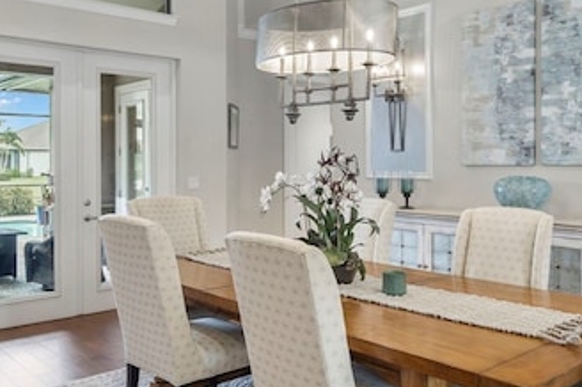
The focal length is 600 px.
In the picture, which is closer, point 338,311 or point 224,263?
point 338,311

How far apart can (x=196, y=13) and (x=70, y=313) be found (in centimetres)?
296

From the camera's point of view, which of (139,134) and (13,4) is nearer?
(13,4)

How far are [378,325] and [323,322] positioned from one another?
1.15 feet

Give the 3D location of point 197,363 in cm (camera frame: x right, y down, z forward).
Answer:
(-40, 72, 261)

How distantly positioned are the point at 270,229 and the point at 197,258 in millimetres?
3121

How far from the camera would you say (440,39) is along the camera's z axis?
4.77 metres

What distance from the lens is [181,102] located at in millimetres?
5710

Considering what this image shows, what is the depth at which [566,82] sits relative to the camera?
395 centimetres

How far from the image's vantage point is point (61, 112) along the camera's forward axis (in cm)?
507

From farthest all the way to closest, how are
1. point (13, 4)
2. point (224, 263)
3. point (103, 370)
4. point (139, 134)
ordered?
point (139, 134) → point (13, 4) → point (103, 370) → point (224, 263)

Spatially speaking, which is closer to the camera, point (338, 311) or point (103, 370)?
point (338, 311)

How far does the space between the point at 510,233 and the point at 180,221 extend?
2.04 metres

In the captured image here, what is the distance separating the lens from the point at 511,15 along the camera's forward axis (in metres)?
4.24

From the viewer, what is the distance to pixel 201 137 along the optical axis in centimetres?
585

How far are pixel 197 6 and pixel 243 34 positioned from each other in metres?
0.87

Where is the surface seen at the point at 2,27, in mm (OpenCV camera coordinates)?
(-2215, -1280, 4672)

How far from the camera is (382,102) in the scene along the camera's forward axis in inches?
206

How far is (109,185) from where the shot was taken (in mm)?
5375

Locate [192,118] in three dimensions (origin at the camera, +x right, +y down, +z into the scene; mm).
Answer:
(-940, -726, 5785)

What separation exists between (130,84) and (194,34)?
802mm

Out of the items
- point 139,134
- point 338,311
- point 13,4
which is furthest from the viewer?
point 139,134

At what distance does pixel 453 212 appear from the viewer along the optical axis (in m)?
4.44
